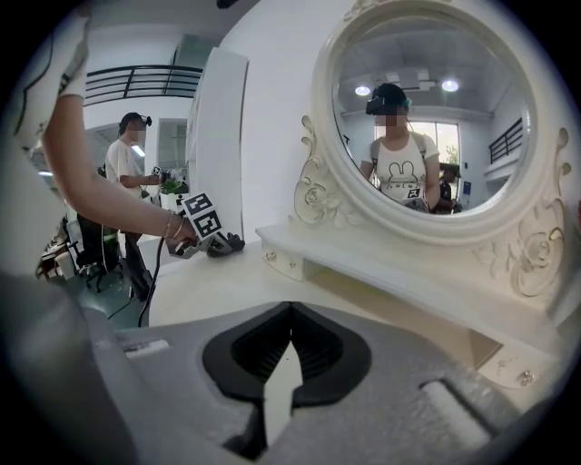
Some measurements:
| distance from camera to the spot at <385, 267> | 21.4 centimetres |
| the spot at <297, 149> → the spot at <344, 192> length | 24.5 centimetres |
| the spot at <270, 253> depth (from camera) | 35.0 centimetres |
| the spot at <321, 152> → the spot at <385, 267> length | 29.4 centimetres |
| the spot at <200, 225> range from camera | 26.5 centimetres |
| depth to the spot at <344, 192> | 29.8 centimetres |
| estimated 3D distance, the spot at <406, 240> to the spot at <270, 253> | 30.7 centimetres |
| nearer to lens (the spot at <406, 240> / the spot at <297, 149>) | the spot at <406, 240> |
